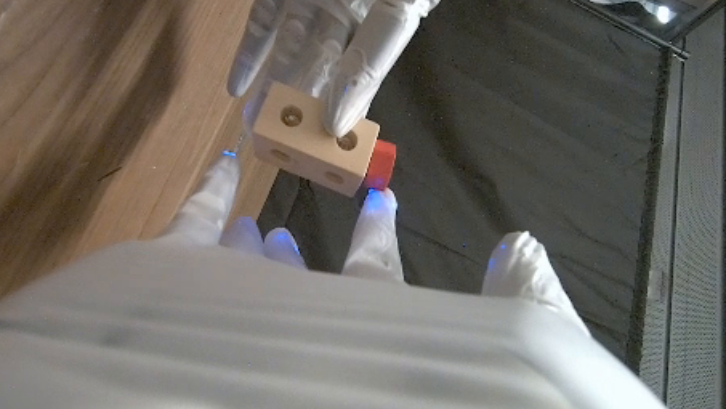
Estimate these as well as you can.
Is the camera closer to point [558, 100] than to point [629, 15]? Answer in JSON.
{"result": true}
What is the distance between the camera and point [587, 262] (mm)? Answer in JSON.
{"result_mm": 804}
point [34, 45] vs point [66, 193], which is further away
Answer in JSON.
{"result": "point [66, 193]"}
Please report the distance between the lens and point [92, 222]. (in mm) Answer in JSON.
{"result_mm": 228}
